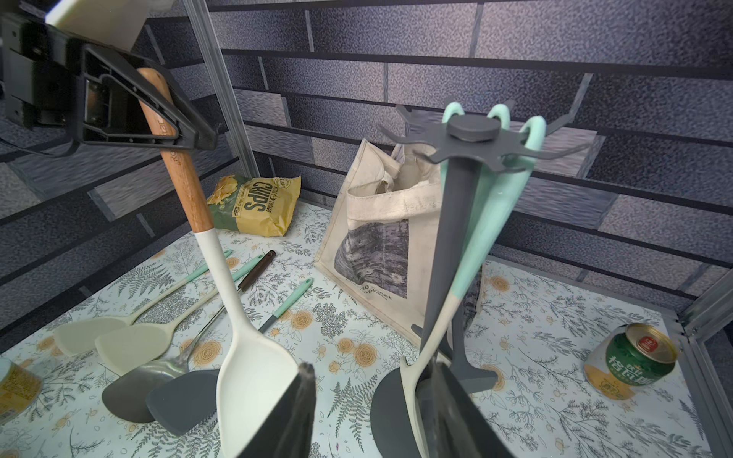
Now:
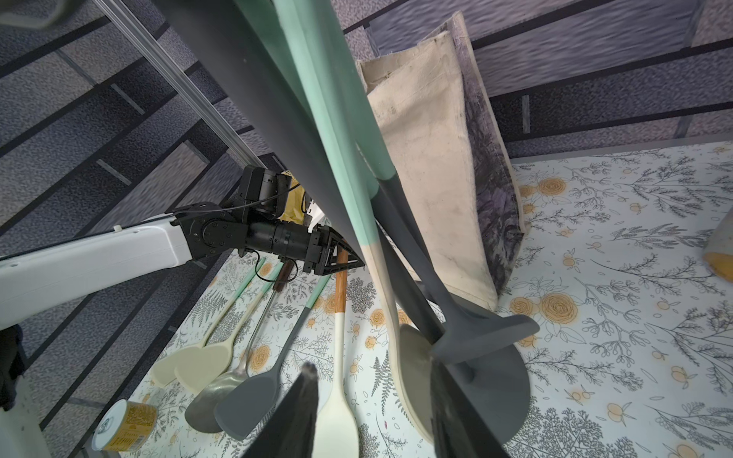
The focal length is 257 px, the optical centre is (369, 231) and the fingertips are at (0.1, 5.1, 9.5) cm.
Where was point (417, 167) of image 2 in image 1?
[426, 242]
